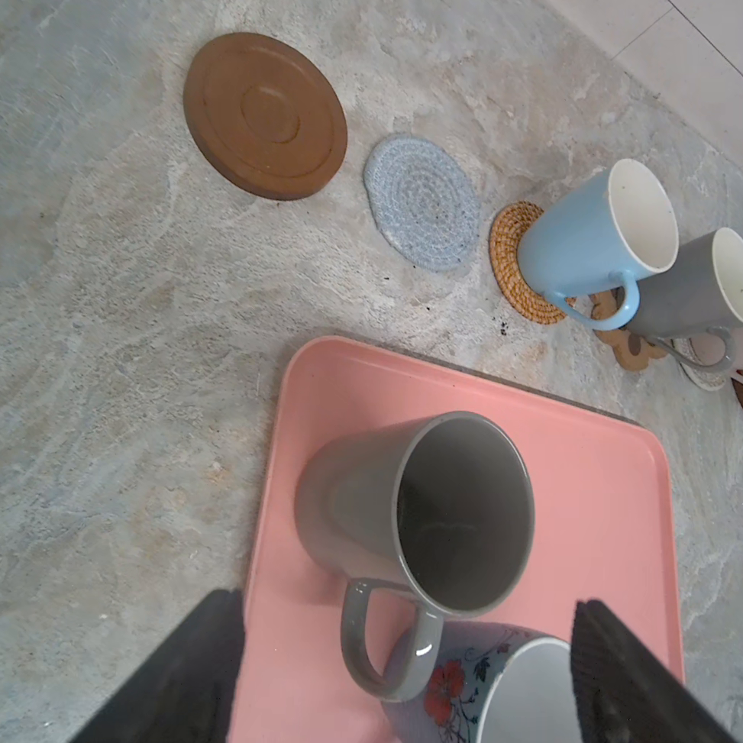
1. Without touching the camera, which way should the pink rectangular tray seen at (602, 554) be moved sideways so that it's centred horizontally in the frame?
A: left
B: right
A
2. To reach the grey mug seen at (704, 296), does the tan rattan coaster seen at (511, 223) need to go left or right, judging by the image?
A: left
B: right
B
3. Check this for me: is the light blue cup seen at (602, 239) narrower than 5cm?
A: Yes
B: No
B
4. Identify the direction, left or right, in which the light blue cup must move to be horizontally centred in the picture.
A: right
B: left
B
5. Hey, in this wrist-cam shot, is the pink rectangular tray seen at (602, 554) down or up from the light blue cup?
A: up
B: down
B
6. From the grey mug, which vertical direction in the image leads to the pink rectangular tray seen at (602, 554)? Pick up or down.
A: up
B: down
B
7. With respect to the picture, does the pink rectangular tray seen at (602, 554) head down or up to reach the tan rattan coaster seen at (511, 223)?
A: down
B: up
B
